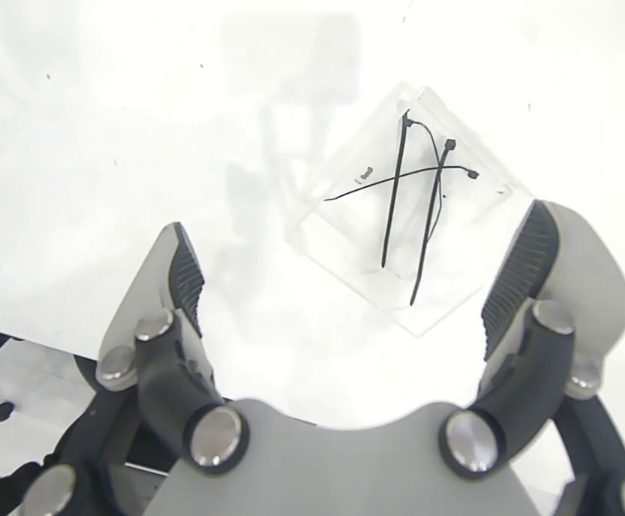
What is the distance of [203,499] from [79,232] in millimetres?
208

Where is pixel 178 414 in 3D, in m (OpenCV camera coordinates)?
(-0.024, 0.028, 0.072)

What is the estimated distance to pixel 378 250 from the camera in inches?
7.92

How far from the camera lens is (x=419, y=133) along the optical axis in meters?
0.161

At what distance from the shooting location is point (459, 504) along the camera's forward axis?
0.053 m

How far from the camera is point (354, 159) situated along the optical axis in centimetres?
17.3

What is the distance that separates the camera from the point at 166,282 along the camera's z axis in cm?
10.7

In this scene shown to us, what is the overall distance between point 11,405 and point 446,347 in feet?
5.710

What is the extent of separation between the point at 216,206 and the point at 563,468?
0.350 meters

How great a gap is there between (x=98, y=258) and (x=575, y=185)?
0.285 metres

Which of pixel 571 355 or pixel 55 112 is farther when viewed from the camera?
pixel 55 112

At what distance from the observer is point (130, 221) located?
0.209m

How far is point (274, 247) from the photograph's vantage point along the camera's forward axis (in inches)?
8.18

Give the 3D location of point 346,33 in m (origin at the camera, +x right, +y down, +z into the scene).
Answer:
(0.016, -0.106, 0.140)

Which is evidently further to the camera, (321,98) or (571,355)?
(321,98)

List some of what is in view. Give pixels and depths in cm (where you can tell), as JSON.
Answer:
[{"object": "small clear tray", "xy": [357, 269]}, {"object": "white table", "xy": [61, 54], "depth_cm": 16.2}]

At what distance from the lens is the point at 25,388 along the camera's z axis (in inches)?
55.21

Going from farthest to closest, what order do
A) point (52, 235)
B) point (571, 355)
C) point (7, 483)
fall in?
point (7, 483) > point (52, 235) > point (571, 355)
